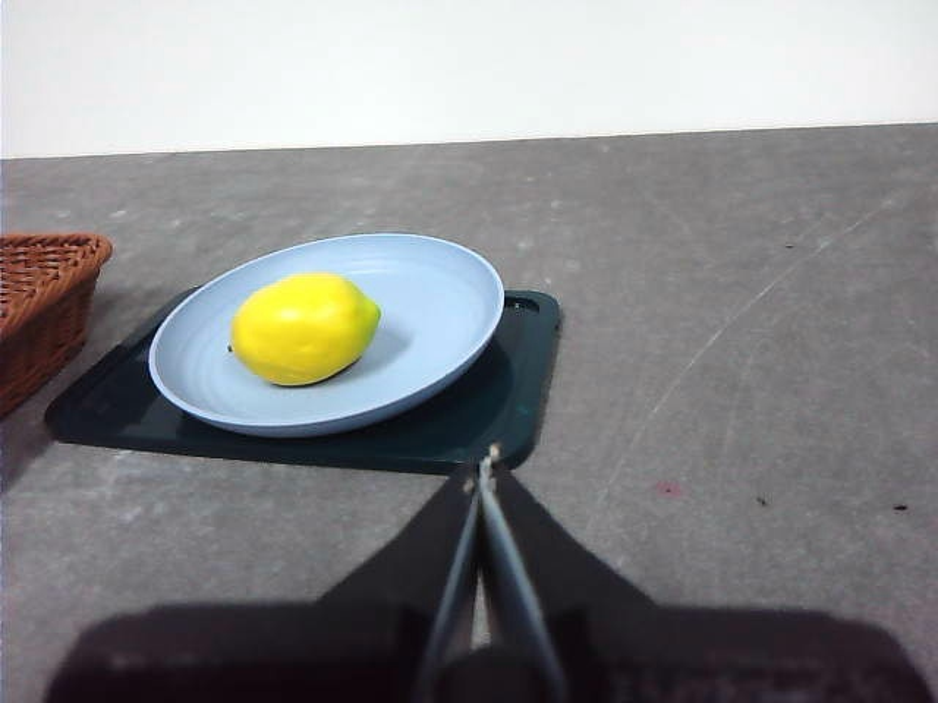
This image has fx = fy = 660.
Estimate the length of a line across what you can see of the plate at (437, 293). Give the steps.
True size ~ 19.0 cm
Edge pixels: (157, 386), (501, 285)
Apparent size = sqrt((501 - 157)**2 + (386 - 285)**2) = 359 px
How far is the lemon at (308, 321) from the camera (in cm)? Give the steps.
True size ~ 6.9 cm
Edge pixels: (256, 374), (350, 281)
Apparent size = sqrt((350 - 256)**2 + (374 - 281)**2) = 132 px
Depth = focal length * true size / apparent size = 660 * 6.9 / 132 = 34.5 cm
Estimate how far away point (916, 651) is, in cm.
21.8
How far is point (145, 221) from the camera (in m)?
0.63
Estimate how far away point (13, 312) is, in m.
0.35
